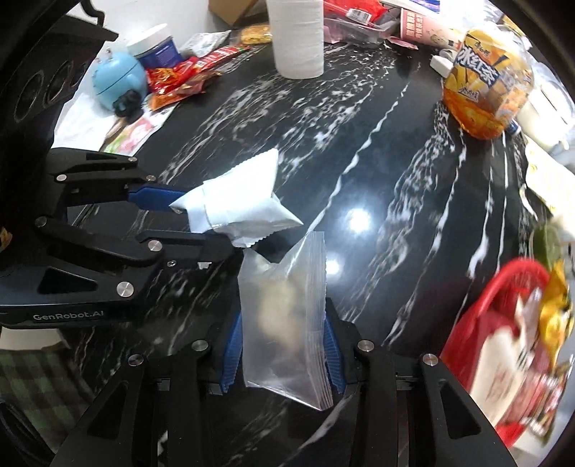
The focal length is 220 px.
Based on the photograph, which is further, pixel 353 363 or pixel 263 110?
pixel 263 110

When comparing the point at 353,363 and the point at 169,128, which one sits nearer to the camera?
the point at 353,363

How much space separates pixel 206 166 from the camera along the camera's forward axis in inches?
7.66

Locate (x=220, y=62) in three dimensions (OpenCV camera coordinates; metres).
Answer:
(-0.101, -0.296, 0.256)

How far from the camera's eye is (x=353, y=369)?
0.217 feet

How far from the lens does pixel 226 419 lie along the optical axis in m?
0.13

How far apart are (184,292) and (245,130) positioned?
166 mm

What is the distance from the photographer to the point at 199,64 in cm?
24.9

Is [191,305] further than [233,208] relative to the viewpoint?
Yes

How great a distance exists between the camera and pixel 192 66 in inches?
8.76

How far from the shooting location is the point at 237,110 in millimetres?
214

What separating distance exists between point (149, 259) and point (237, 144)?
15.7cm

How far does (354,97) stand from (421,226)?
6.59 inches

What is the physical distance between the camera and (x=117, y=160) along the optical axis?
0.359 ft

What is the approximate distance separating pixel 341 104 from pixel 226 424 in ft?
1.08

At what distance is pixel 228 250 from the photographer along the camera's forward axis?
0.13 meters

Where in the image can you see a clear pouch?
(283,312)

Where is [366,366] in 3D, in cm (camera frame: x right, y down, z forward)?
(3.0, 4.3, 6.6)
